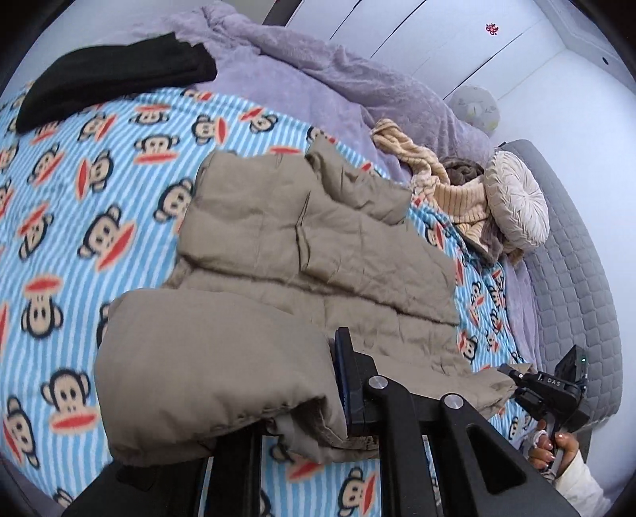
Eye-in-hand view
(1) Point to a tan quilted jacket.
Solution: (318, 255)
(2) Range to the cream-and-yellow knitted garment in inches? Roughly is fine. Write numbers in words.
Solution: twenty-five inches
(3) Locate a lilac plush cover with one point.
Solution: (338, 80)
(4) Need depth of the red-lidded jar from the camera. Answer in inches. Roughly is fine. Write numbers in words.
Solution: no red-lidded jar in this image
